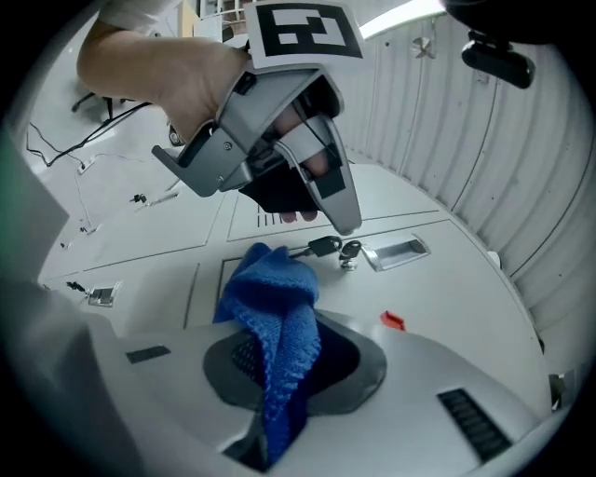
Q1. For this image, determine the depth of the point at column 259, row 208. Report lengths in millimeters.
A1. The camera is 231 millimeters from the point at column 259, row 208.

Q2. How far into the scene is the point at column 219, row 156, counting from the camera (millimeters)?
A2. Around 75 millimeters.

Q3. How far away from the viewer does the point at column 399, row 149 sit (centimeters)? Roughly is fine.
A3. 123 centimeters, roughly.

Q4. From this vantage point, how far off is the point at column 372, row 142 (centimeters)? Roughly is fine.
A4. Somewhere near 158 centimeters.

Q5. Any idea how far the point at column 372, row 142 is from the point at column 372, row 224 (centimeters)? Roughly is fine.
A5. It comes to 211 centimeters.

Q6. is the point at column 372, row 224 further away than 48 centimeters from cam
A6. no

